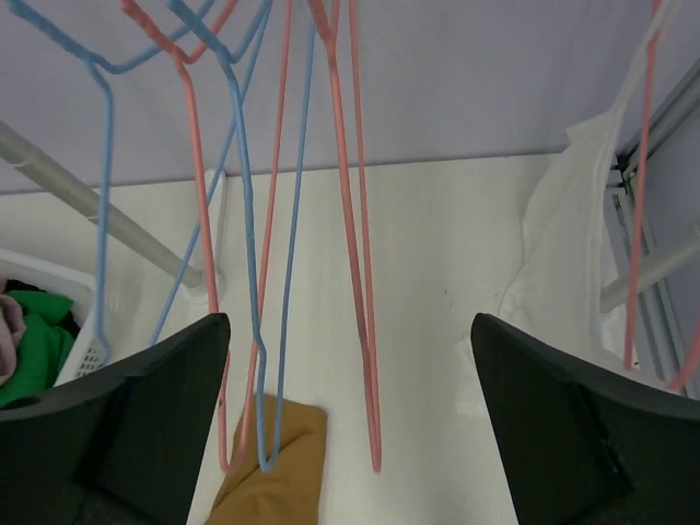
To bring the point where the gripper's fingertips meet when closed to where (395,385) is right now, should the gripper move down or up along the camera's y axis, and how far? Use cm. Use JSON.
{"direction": "down", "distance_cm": 13.0}

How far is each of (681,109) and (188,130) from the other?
61.8 centimetres

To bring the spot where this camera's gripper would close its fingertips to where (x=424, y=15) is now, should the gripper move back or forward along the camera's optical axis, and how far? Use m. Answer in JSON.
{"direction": "forward", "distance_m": 0.261}

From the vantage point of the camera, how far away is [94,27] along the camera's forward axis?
16.31 inches

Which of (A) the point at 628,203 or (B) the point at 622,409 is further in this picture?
(A) the point at 628,203

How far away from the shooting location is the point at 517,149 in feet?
2.052

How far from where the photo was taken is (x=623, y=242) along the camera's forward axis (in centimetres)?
58.9

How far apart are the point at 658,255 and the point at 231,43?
17.73 inches

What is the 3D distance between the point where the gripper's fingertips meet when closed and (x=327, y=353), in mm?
426

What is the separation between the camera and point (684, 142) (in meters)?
0.527

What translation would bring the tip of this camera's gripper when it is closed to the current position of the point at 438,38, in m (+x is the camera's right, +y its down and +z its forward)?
(0.088, -0.254, 0.287)

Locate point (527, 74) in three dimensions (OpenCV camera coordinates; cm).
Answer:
(19.9, -22.1, 48.7)

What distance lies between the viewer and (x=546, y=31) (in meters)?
0.431

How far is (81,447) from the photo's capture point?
2.73 inches

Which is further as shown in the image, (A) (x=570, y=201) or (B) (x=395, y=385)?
(B) (x=395, y=385)

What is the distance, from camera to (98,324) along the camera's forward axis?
0.510 m

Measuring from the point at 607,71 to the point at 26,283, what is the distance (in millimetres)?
791

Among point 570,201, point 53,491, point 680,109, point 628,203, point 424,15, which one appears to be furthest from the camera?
point 628,203

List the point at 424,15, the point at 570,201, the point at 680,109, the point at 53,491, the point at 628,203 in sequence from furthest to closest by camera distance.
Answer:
the point at 628,203
the point at 680,109
the point at 570,201
the point at 424,15
the point at 53,491

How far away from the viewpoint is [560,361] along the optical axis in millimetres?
97

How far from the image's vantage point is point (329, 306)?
58.5 cm

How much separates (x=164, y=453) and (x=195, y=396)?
0.020m

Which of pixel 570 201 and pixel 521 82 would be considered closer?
pixel 570 201

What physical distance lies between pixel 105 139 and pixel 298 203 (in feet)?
0.886

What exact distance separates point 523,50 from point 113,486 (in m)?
0.516

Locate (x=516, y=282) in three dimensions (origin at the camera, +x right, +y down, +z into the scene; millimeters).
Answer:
(216, 20, 568)

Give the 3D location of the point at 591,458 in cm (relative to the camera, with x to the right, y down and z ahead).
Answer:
(4.2, 3.4, 7.6)
